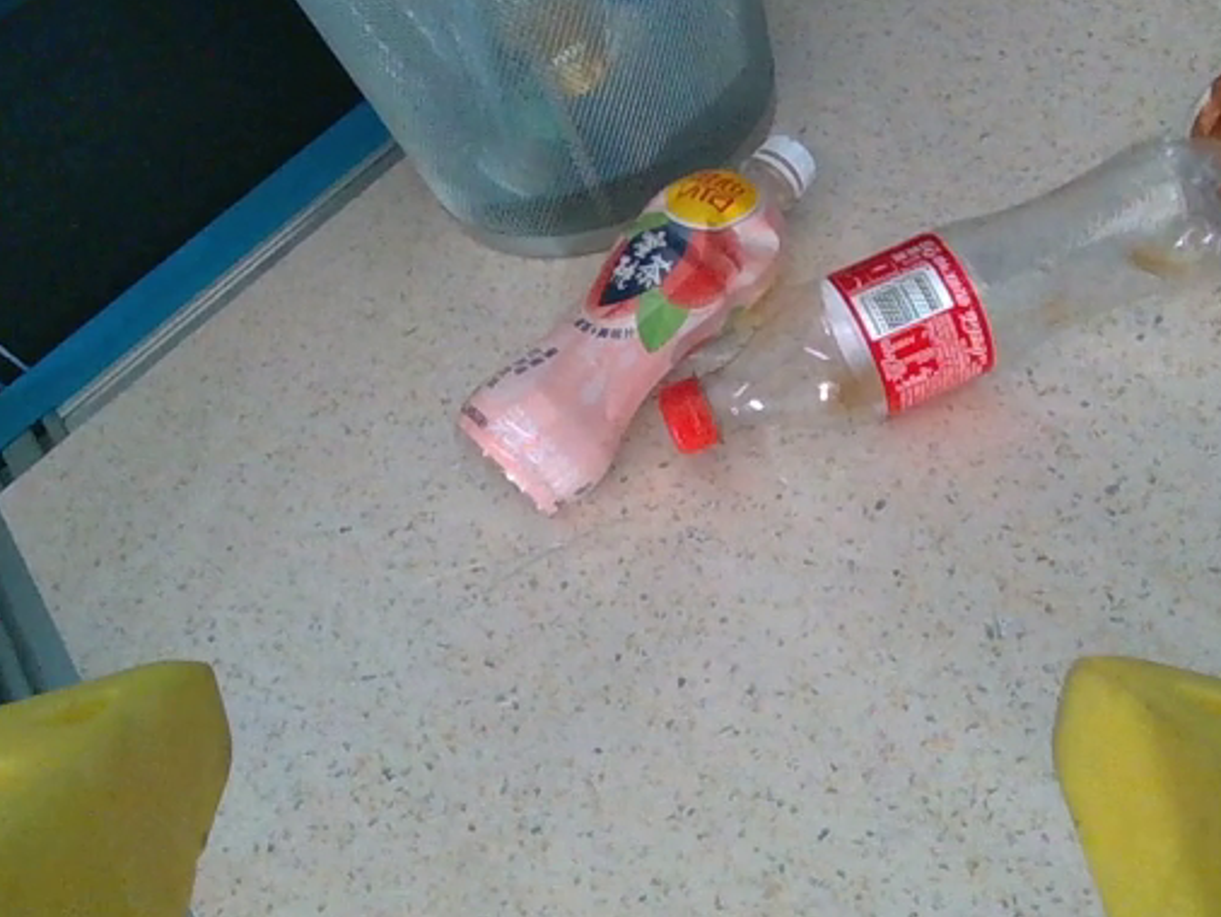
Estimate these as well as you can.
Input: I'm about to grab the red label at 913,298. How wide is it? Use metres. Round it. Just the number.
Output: 0.05
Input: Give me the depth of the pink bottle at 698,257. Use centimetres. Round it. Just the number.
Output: 40
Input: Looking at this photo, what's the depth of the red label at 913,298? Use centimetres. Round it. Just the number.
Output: 36
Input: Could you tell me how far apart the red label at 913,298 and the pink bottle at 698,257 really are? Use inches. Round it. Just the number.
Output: 4
